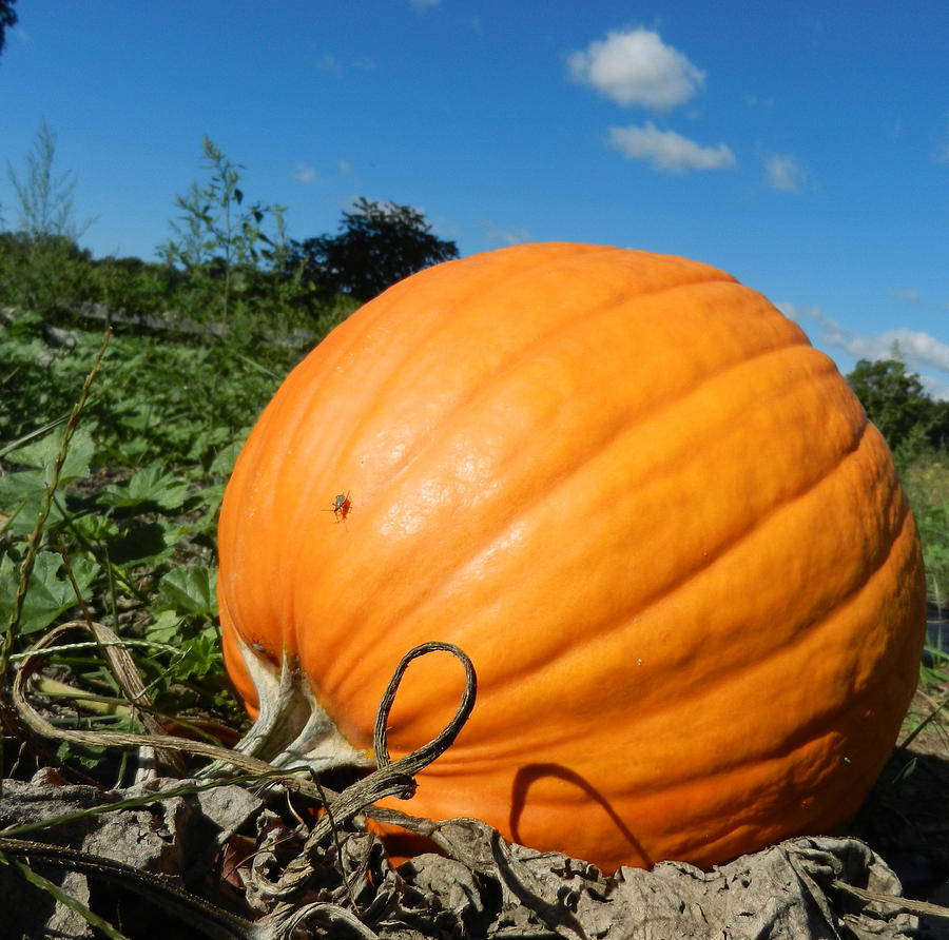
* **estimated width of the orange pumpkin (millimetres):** 364
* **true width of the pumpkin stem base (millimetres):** 86
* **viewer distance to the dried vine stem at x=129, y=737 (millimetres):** 629
